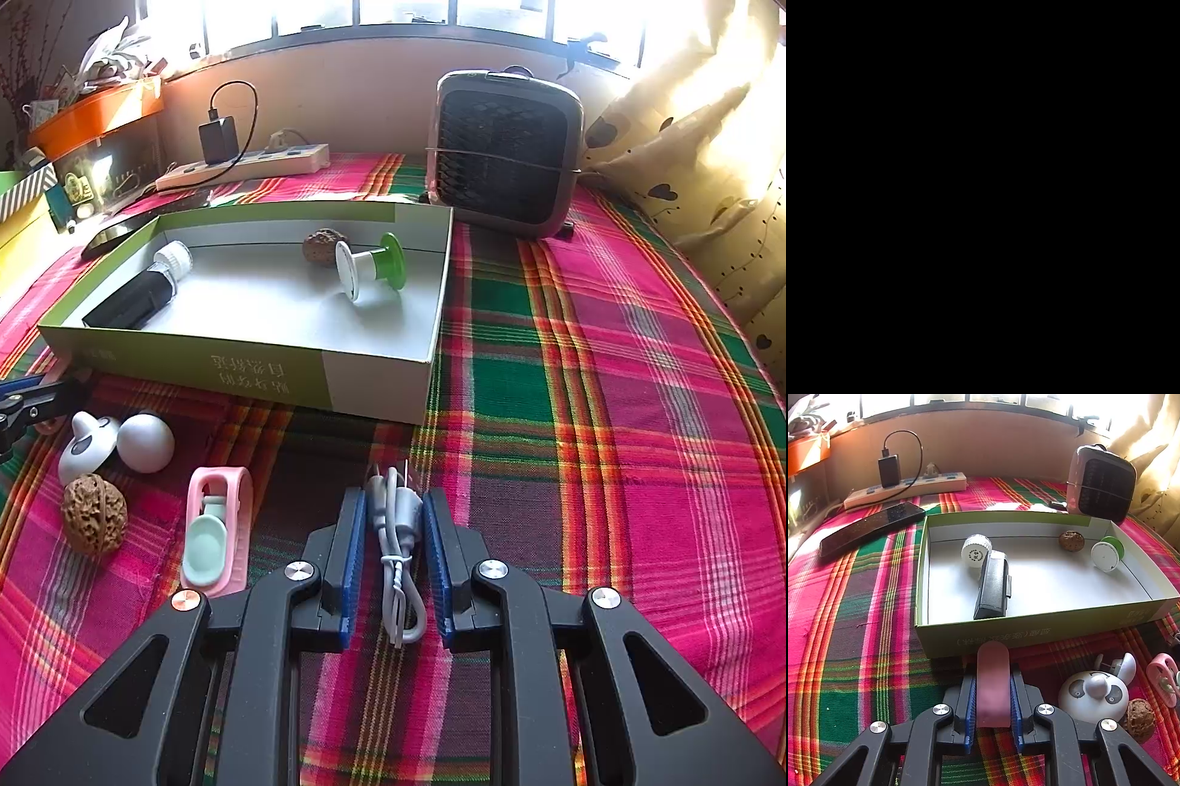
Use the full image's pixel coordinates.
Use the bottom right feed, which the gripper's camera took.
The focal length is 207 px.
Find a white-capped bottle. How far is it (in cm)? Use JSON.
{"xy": [977, 552], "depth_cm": 17.6}
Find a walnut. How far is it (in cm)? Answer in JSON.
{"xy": [1071, 541], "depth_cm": 20.8}
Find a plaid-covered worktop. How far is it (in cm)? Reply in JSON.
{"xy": [834, 658], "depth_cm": 12.5}
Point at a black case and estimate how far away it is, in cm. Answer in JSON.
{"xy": [994, 587], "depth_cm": 13.6}
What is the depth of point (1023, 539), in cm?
22.9
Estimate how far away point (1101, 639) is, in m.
0.151
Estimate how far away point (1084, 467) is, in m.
0.224
